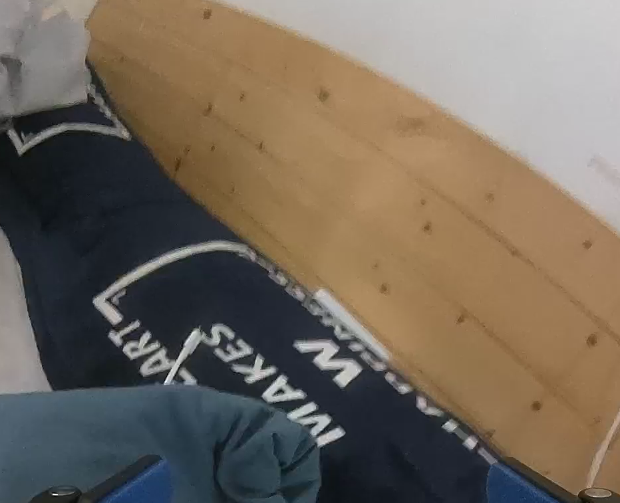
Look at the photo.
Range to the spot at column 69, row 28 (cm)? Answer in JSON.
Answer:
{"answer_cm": 70.1}
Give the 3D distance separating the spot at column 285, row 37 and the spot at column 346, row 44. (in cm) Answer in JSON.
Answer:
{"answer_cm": 11.4}
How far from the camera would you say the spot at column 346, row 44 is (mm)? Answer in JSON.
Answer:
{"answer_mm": 767}
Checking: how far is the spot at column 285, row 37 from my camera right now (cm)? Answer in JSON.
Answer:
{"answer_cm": 70.7}
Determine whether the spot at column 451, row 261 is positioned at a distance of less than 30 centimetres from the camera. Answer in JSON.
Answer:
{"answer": false}
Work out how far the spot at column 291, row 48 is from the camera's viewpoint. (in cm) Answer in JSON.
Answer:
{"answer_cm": 69.4}
